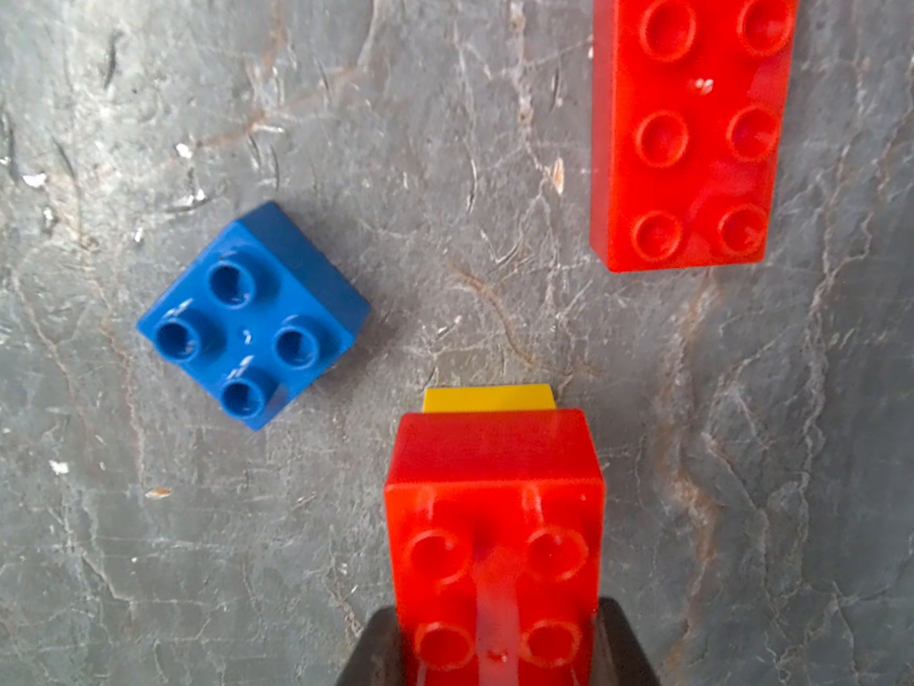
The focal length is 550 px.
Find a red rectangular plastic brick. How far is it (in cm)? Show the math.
Pixel: (495, 490)
Opposite edges: (398, 610), (596, 605)
Size in pixels = √((596 − 398)² + (610 − 605)²) = 198 px
Actual size ≈ 3.1 cm
Distance from the camera = focal length × actual size / size in pixels = 550 × 3.1 / 198 = 8.6 cm
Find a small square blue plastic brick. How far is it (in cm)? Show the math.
Pixel: (263, 314)
Opposite edges: (194, 378), (322, 255)
Size in pixels = √((322 − 194)² + (378 − 255)²) = 178 px
Actual size ≈ 3.5 cm
Distance from the camera = focal length × actual size / size in pixels = 550 × 3.5 / 178 = 10.8 cm
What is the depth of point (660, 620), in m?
0.17
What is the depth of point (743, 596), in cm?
17.0
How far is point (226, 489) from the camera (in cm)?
14.8
